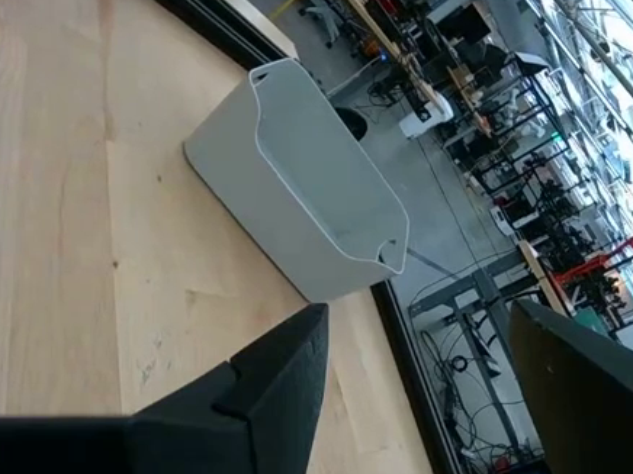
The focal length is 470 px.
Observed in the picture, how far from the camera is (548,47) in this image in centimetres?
429.5

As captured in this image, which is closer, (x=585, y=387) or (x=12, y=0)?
(x=585, y=387)

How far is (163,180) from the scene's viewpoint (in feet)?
1.117

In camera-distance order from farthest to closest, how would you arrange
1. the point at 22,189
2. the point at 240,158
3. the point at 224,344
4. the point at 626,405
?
the point at 240,158 → the point at 224,344 → the point at 22,189 → the point at 626,405

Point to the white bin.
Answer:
(298,193)

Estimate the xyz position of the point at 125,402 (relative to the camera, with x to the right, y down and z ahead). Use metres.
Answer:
(-0.091, 0.080, 0.236)

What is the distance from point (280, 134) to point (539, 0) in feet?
16.425

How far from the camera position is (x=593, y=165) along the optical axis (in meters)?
4.069

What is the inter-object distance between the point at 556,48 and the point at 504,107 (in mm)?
806

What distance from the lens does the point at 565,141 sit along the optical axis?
13.721ft

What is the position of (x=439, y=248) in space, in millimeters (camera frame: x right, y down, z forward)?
(983, 92, 3646)

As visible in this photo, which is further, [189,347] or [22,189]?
[189,347]

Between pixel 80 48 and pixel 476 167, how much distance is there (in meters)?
4.457

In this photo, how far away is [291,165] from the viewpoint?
486mm

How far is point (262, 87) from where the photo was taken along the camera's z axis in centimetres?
43.1

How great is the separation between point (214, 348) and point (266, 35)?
496 mm

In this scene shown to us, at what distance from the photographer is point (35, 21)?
0.321 metres

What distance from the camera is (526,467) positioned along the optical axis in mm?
2148
